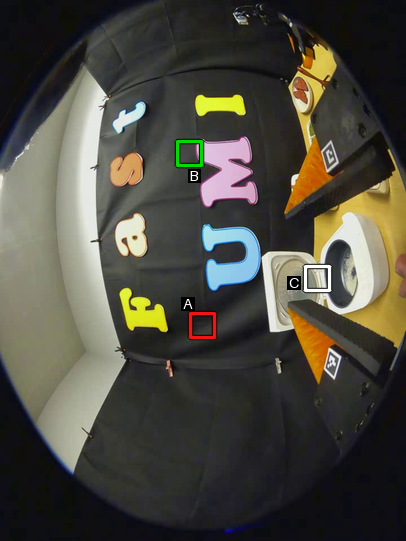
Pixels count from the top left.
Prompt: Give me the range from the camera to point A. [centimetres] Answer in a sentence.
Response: The camera is separated from point A by 97.9 cm.

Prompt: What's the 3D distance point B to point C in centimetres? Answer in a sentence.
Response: The distance separating point B and point C is roughly 84.9 cm.

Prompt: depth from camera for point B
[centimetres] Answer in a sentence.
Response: Relative to the camera, point B sits at a depth of 76.3 cm.

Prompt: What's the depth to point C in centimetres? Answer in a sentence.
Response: Point C has a depth from the camera of 49.9 cm.

